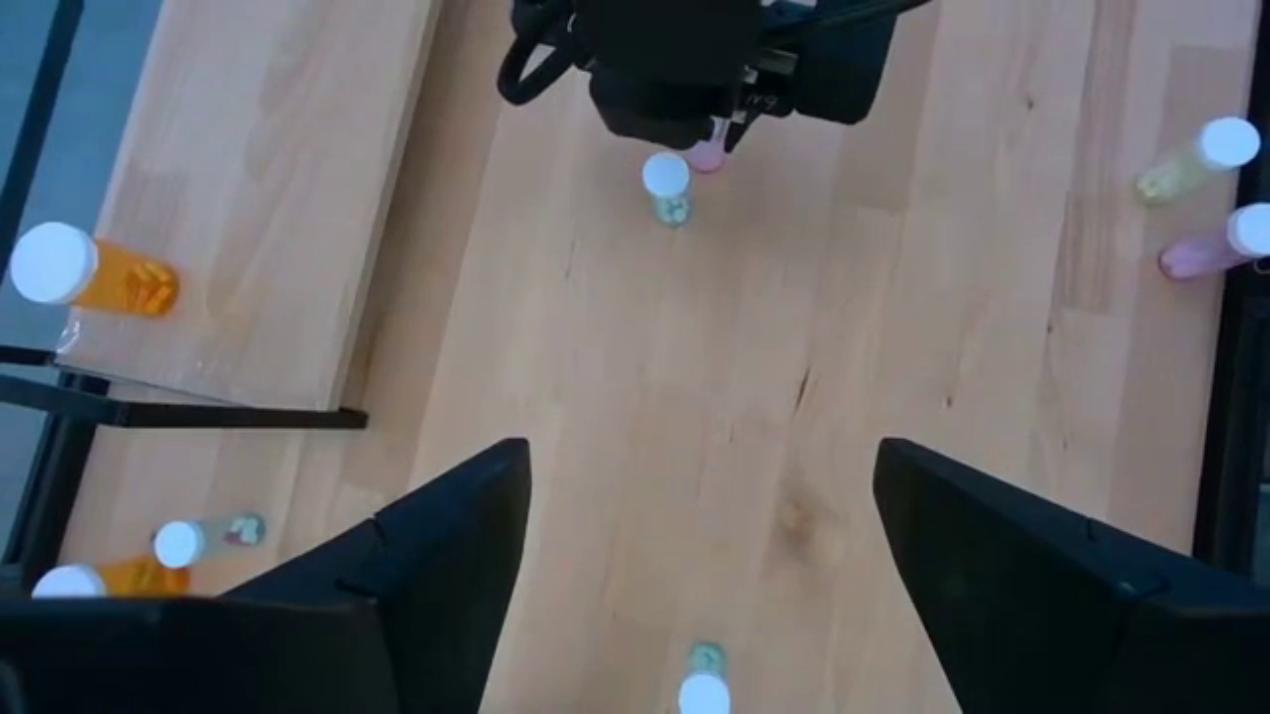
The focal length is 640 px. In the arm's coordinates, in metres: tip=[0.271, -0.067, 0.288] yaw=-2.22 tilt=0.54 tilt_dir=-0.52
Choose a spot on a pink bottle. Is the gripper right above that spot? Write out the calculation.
Pink bottle: at (1205, 254)
Going straight down, the gripper lands at: (698, 485)
Offset right in the image: about 0.285 m
Offset up in the image: about 0.124 m
Image right, in the arm's axes = (cos(yaw), sin(yaw)) = (cos(-2.22), sin(-2.22)) = (-0.605, -0.797)
Image up, in the arm's axes = (-sin(yaw), cos(yaw)) = (0.797, -0.605)
Move = offset right * image right + offset up * image up = 0.285 * (-0.605, -0.797) + 0.124 * (0.797, -0.605) = (-0.074, -0.302) m
New position = tip + move = (0.271, -0.067) + (-0.074, -0.302) = (0.197, -0.369) m
Length of the move = sqrt((-0.074)^2 + (-0.302)^2) = 0.311 m
Lined up (within 0.02 m)? 0.311 >= 0.02, so no
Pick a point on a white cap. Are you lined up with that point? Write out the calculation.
White cap: at (1227, 135)
Going straight down, the gripper lands at: (698, 485)
Offset right in the image: about 0.282 m
Offset up in the image: about 0.178 m
Image right, in the arm's axes = (cos(yaw), sin(yaw)) = (cos(-2.22), sin(-2.22)) = (-0.605, -0.797)
Image up, in the arm's axes = (-sin(yaw), cos(yaw)) = (0.797, -0.605)
Move = offset right * image right + offset up * image up = 0.282 * (-0.605, -0.797) + 0.178 * (0.797, -0.605) = (-0.029, -0.332) m
New position = tip + move = (0.271, -0.067) + (-0.029, -0.332) = (0.242, -0.399) m
Length of the move = sqrt((-0.029)^2 + (-0.332)^2) = 0.333 m
Lined up (within 0.02 m)? 0.333 >= 0.02, so no
